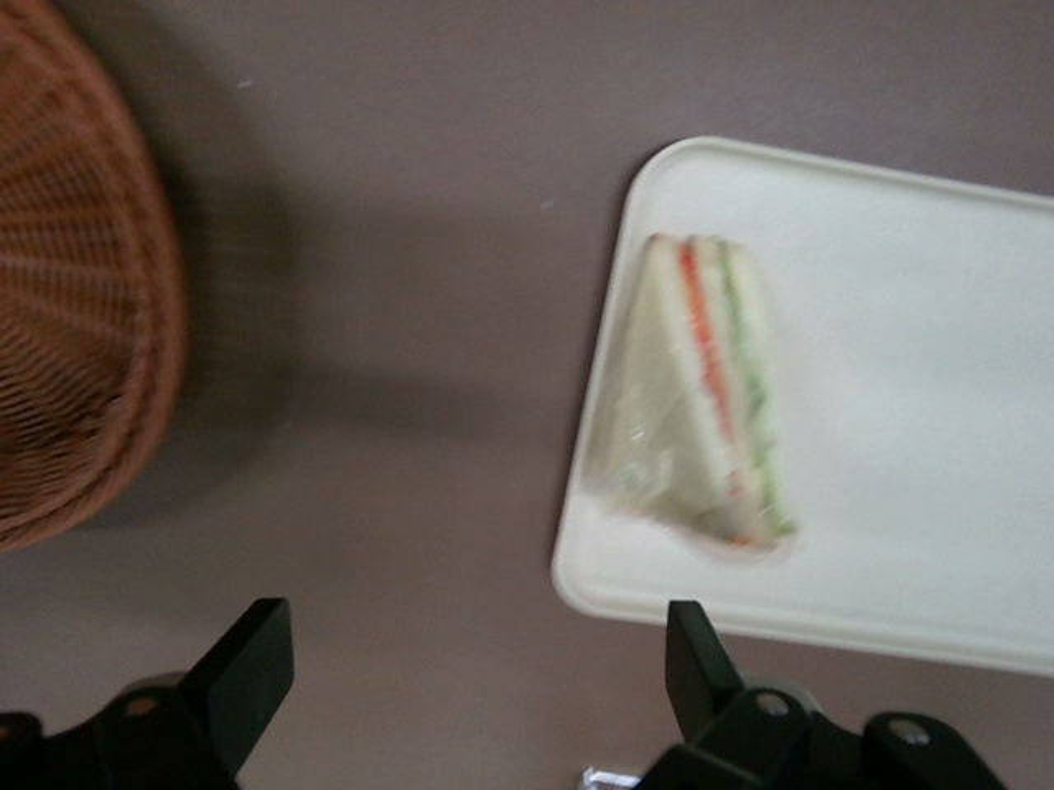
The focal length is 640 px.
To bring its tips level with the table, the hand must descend nineteen centimetres.
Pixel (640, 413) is three centimetres above the table.
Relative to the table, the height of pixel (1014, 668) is zero centimetres.
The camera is thirty-two centimetres above the table.
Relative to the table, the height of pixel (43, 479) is four centimetres.
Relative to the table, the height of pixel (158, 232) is six centimetres.
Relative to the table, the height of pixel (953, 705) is zero centimetres.
